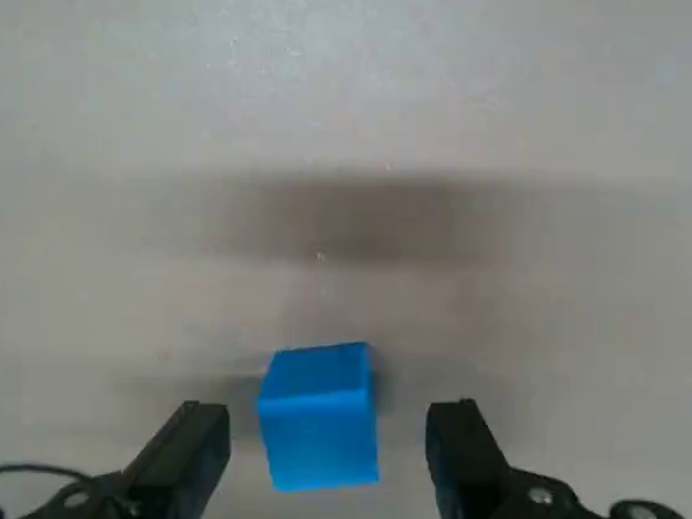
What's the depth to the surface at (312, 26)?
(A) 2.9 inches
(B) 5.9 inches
B
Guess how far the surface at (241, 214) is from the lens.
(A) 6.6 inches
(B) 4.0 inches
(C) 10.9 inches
A
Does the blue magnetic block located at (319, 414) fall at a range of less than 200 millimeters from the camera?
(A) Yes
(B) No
A
